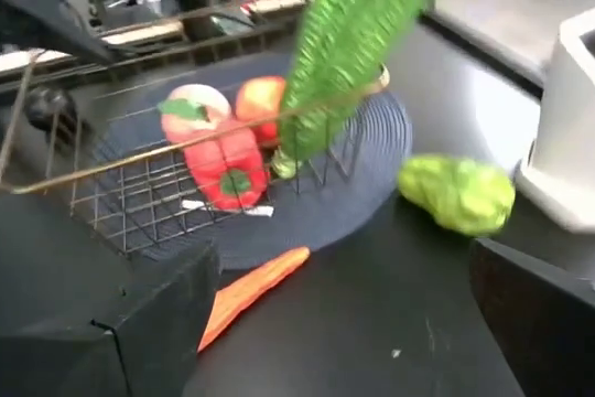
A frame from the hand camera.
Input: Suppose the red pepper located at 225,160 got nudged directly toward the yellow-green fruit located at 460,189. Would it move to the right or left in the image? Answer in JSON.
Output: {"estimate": "right"}
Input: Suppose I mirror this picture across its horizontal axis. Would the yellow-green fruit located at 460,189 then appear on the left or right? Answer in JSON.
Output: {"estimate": "right"}
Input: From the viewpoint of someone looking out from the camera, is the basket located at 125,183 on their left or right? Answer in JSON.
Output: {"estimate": "left"}
